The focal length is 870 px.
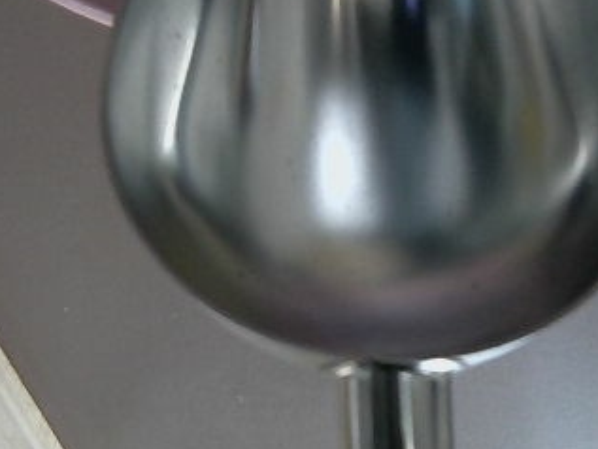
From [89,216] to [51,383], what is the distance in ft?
0.32

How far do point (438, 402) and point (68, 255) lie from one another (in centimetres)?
26.7

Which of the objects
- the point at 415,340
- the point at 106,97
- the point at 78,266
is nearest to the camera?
the point at 415,340

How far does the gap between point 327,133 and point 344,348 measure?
0.03 meters

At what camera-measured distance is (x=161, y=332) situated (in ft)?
1.26

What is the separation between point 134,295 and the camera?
1.218 feet

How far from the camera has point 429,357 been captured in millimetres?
119

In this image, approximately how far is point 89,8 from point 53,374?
0.781 feet

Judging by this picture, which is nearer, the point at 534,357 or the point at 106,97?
the point at 106,97

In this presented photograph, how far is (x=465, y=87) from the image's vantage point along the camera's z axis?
0.405 ft

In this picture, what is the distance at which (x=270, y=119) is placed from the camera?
127mm

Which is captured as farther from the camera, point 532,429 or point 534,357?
point 532,429

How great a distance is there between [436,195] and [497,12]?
1.15 inches

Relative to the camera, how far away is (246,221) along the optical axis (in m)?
0.13

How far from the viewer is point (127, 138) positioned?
140mm

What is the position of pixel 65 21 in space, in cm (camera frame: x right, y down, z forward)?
(-7.9, -6.9, 30.1)

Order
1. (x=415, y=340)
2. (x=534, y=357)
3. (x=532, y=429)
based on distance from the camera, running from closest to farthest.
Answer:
(x=415, y=340) < (x=534, y=357) < (x=532, y=429)

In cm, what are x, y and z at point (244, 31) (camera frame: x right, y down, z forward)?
(-0.8, -2.9, 13.2)

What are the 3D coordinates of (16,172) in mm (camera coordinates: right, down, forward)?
(-107, -20, 334)

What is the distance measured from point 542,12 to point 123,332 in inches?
11.39

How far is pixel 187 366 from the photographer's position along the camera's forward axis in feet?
1.30

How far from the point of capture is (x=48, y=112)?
1.051ft
